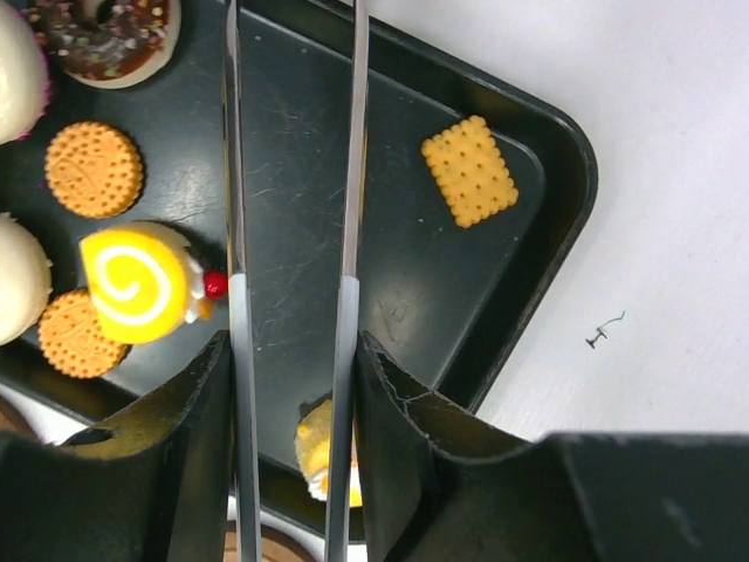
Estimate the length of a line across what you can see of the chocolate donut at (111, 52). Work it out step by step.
True size ≈ 5.9 cm
Edges: (41, 44), (174, 44)
Apparent size = 174 - 41 = 133 px
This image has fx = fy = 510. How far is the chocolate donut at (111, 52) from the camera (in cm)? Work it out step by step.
Depth = focal length × true size / apparent size = 510 × 5.9 / 133 = 22.6 cm
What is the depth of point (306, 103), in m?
0.254
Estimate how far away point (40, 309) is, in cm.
26.6
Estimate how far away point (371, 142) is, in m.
0.255
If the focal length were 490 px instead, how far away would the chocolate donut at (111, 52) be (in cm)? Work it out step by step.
Depth = focal length × true size / apparent size = 490 × 5.9 / 133 = 21.7 cm
